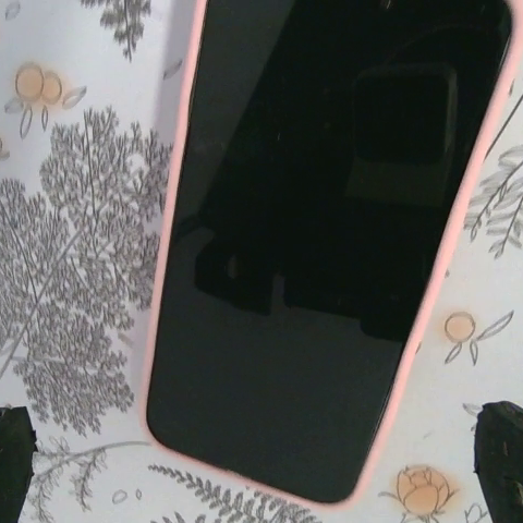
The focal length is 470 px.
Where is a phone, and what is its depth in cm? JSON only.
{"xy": [344, 98], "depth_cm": 11.4}
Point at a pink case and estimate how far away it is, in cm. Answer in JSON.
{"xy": [194, 62], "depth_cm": 12.1}
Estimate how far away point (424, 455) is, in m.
0.146
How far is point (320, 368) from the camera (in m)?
0.136
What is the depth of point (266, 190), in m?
0.126
